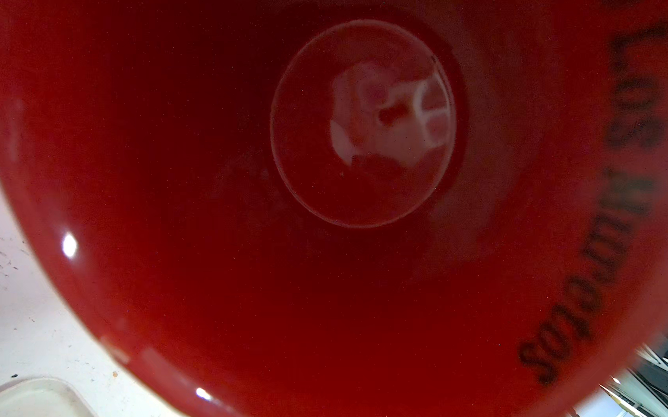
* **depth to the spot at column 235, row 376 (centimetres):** 6
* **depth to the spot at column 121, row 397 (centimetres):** 33
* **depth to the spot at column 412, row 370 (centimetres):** 7
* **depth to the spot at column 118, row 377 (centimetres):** 34
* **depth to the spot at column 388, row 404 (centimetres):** 6
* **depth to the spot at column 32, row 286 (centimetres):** 35
